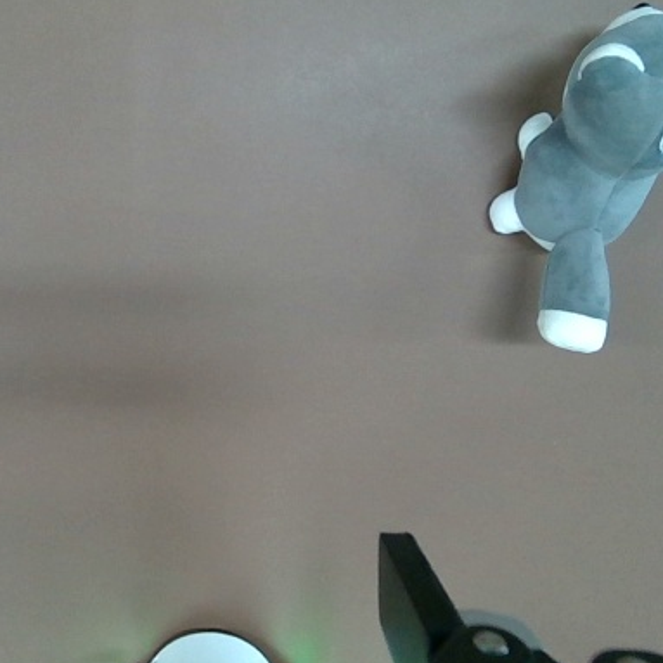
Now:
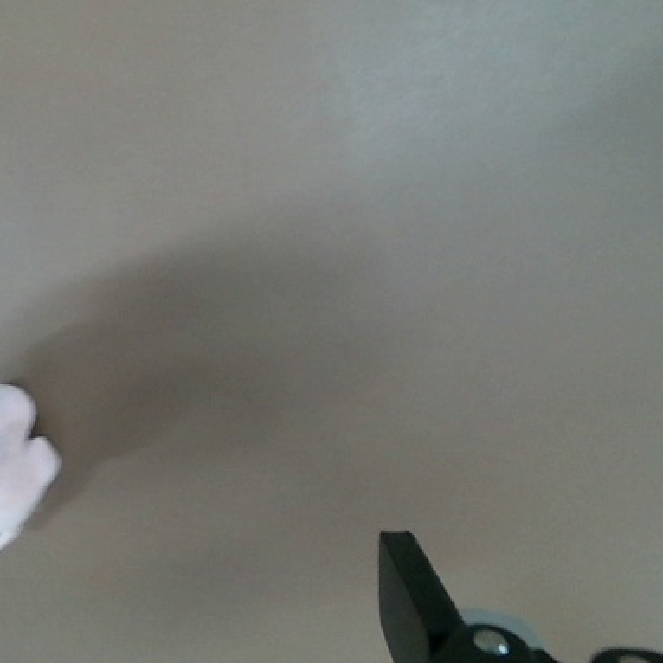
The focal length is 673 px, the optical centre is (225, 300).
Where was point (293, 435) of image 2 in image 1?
[6, 267]
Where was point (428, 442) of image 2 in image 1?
[110, 312]
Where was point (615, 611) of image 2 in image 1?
[202, 494]
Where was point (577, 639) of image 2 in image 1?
[168, 507]
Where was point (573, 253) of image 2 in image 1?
[266, 205]
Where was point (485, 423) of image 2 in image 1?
[158, 312]
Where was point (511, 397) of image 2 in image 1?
[184, 299]
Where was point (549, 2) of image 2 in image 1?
[314, 7]
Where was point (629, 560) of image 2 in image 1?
[226, 457]
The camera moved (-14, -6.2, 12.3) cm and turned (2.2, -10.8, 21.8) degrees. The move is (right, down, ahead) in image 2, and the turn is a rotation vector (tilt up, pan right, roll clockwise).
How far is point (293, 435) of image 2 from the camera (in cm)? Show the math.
Same point in image 1: (6, 267)
Lens distortion: small
Corrected for the turn = (6, 267) rotated by (-2.2, 10.8, -21.8) degrees = (145, 350)
Disparity in x = 145 − 293 = -148 px
Pixels from centre = 145 − 225 = -80 px
Depth = (focal length × move right − pixels from centre × move ahead) ÷ disparity = (673 × (-14) − (-80) × 12.3) ÷ (-148) = (-9422 − (-984)) ÷ (-148) = -8438 ÷ (-148) = 57.0 cm
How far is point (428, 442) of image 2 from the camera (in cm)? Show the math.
Same point in image 1: (110, 312)
Lens distortion: small
Corrected for the turn = (110, 312) rotated by (-2.2, 10.8, -21.8) degrees = (252, 355)
Disparity in x = 252 − 428 = -176 px
Pixels from centre = 252 − 225 = 27 px
Depth = (focal length × move right − pixels from centre × move ahead) ÷ disparity = (673 × (-14) − 27 × 12.3) ÷ (-176) = (-9422 − 332.1) ÷ (-176) = -9754.1 ÷ (-176) = 55.4 cm
